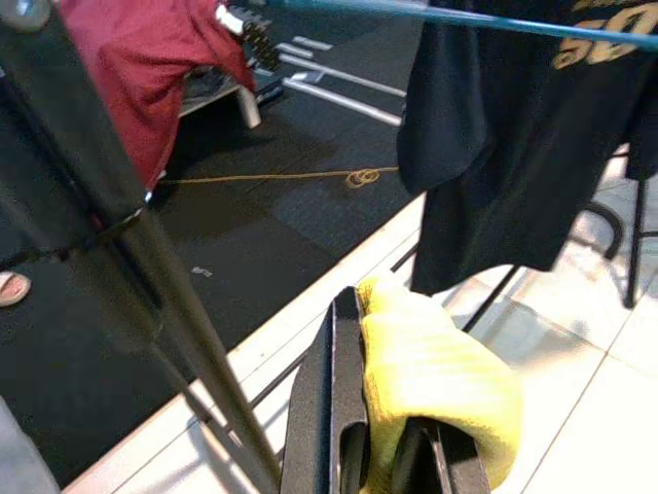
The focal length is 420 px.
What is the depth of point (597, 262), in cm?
111.5
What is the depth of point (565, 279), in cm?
108.9
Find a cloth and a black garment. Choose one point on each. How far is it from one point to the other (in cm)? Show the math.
Cloth: pixel (428, 369), depth ≈ 6.8 cm
Black garment: pixel (517, 117), depth ≈ 52.5 cm
Offset across the image ≈ 29.0 cm
Depth offset = 52.5 - 6.8 = 45.7 cm
Straight-line distance = sqrt(offset across the image^2 + depth offset^2) = sqrt(29.0^2 + 45.7^2) = 54.1 cm
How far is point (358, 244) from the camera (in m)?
1.195
